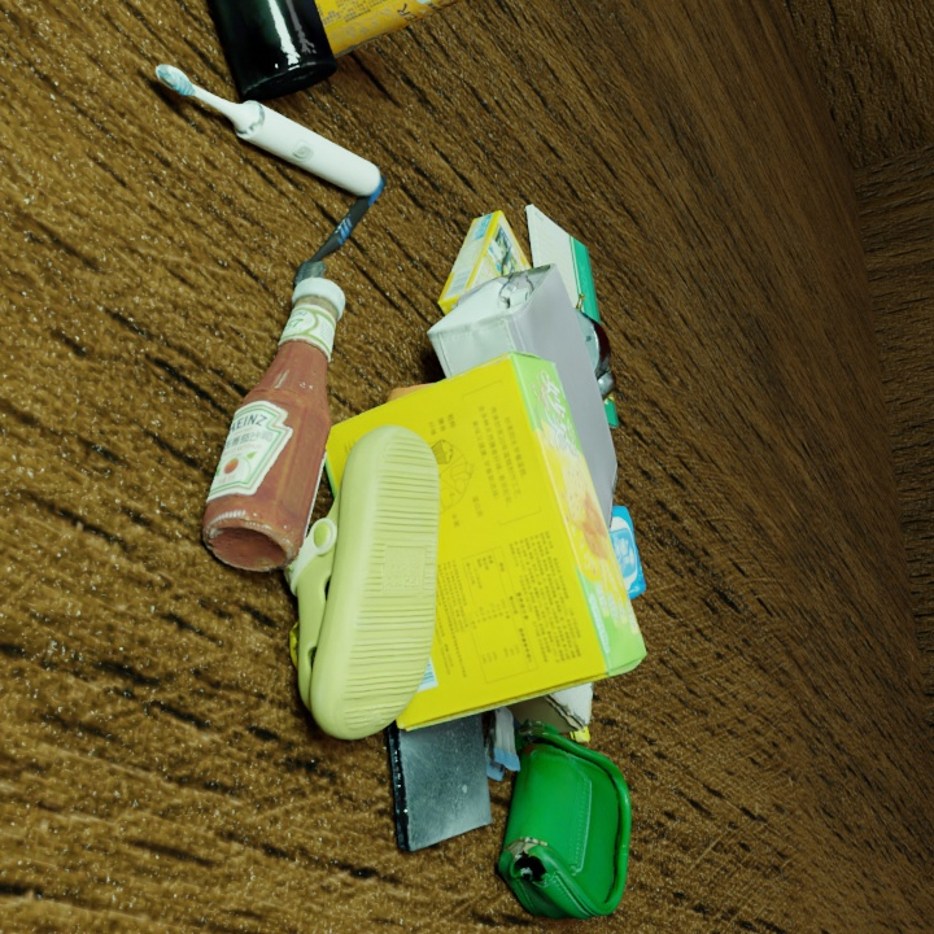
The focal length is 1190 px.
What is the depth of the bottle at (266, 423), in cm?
72.9
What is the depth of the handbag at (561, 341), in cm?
95.5
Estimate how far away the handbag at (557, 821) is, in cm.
91.2
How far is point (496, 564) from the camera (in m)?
0.741
